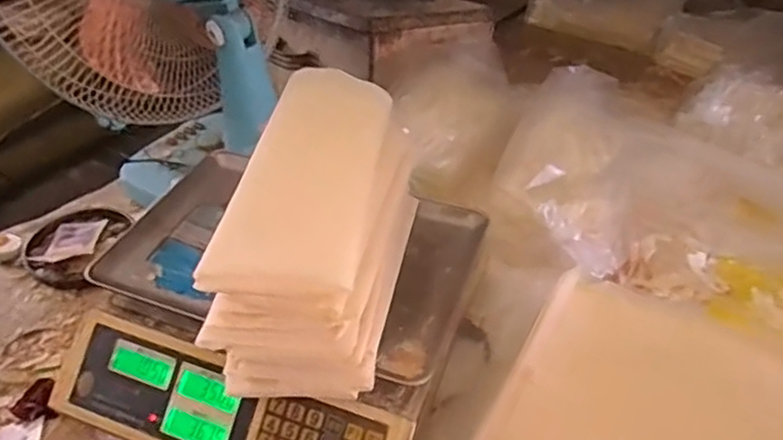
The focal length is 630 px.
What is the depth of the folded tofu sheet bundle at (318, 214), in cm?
53.1
